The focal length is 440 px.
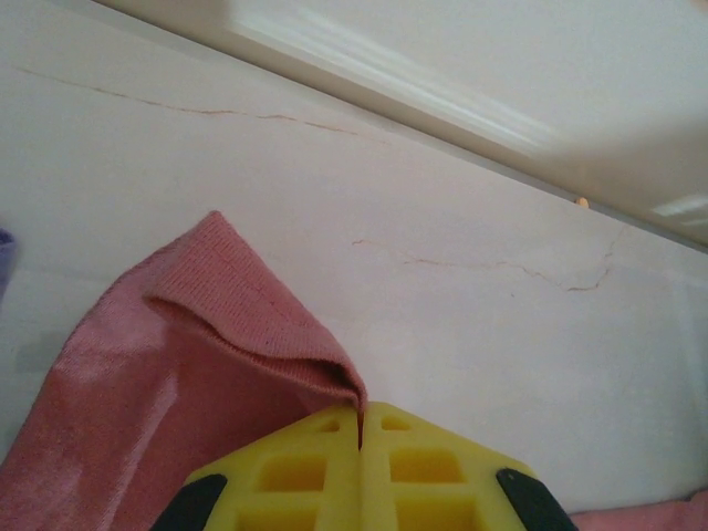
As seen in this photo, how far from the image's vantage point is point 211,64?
19.8cm

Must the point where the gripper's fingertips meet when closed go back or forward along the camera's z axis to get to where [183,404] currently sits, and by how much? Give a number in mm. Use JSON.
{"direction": "forward", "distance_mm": 51}

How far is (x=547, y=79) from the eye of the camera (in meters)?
0.222

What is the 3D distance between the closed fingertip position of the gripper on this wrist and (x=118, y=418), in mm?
93

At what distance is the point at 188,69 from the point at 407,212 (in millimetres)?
128

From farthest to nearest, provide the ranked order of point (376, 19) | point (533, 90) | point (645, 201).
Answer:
1. point (645, 201)
2. point (533, 90)
3. point (376, 19)

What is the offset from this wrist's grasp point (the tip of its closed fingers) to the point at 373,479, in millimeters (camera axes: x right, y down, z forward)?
(1, -4, -31)

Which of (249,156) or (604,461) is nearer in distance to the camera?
(249,156)

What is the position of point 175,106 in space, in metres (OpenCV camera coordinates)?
(-0.077, -0.068, 0.185)

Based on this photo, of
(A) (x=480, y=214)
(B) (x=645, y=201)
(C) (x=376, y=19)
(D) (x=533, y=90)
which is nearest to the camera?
(C) (x=376, y=19)

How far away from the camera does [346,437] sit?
7.5cm

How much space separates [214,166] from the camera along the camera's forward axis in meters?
0.189

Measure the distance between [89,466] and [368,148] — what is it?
185 millimetres

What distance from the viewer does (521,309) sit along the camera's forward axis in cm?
27.7

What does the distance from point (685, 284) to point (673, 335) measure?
6.0cm

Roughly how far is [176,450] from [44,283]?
2.93 inches

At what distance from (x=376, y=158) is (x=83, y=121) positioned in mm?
136

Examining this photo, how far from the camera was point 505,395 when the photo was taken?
0.844 ft

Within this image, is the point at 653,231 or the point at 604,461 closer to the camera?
the point at 604,461

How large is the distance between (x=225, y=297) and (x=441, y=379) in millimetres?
157

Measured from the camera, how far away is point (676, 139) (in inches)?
10.63

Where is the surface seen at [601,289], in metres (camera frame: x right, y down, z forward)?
(0.187, 0.018, 0.327)

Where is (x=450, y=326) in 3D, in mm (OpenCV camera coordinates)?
(54, 35, 244)

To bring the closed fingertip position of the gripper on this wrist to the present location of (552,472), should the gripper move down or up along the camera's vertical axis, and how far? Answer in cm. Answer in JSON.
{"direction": "down", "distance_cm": 9.4}

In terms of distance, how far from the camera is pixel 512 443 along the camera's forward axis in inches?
10.00

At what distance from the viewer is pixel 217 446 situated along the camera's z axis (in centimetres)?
14.6
